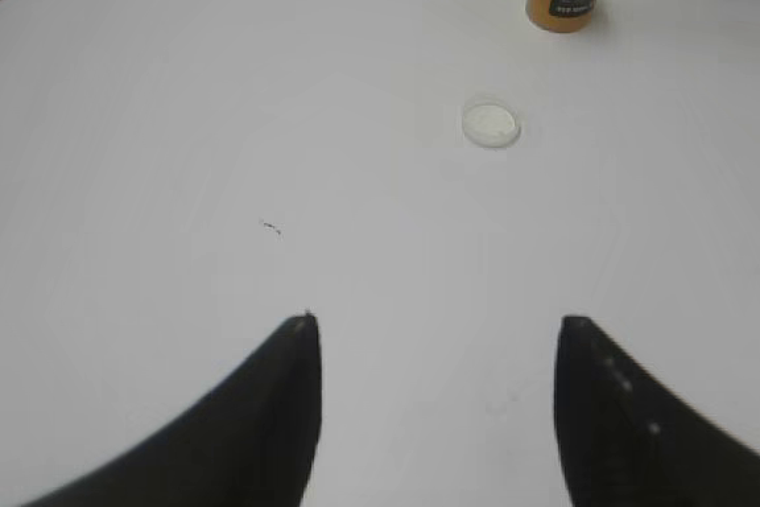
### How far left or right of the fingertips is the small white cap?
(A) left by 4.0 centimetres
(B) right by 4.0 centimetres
(B) right by 4.0 centimetres

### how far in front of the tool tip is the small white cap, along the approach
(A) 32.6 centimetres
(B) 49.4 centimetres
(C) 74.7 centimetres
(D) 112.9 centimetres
(A) 32.6 centimetres

